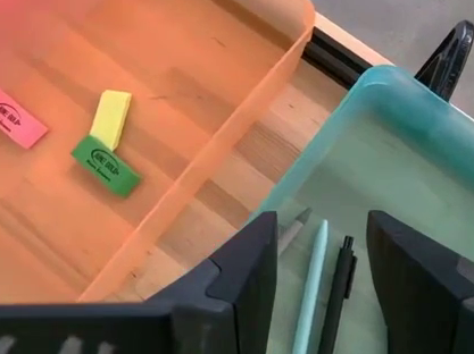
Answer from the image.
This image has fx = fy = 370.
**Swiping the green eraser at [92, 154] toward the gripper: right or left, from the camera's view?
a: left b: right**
b: right

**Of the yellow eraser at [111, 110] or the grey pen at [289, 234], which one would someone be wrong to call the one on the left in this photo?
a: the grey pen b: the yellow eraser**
a: the grey pen

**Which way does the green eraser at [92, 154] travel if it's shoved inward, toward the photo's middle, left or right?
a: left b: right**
b: right

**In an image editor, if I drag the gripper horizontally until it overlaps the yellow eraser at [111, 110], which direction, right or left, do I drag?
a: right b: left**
b: left

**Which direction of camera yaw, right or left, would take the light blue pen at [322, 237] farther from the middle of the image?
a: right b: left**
b: left

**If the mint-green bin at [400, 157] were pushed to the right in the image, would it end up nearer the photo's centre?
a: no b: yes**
a: no

